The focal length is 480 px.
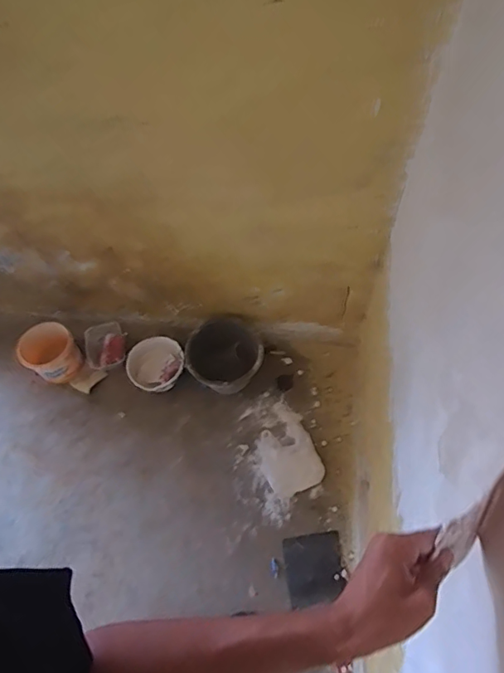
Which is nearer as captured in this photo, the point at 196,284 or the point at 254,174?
the point at 254,174

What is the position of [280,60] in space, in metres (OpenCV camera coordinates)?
(0.053, -0.508, 0.853)

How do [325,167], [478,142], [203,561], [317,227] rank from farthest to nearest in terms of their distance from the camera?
[203,561] → [317,227] → [325,167] → [478,142]

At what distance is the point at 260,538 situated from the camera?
1437mm

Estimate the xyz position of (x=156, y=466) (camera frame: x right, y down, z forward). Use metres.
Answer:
(-0.300, 0.409, 1.559)

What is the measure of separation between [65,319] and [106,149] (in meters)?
0.861

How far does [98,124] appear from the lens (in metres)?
1.081

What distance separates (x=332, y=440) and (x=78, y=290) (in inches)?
38.56

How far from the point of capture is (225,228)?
124.2 centimetres

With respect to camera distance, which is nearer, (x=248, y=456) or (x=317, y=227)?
(x=317, y=227)

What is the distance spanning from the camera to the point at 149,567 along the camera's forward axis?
141.9 centimetres

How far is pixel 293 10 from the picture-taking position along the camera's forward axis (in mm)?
773

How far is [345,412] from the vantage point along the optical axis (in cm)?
159.0

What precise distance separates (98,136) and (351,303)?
34.16 inches

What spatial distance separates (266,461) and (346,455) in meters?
0.250

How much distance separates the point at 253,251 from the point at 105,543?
3.102 ft

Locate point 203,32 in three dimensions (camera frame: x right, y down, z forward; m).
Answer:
(-0.082, -0.515, 0.789)

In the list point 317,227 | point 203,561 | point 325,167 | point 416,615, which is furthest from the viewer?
point 203,561

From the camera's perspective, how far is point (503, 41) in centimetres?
75.5

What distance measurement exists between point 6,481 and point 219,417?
2.200 ft

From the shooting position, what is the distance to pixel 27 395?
1.692 metres

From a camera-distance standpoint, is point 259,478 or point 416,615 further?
point 259,478

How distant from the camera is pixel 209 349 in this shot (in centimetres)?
164.0
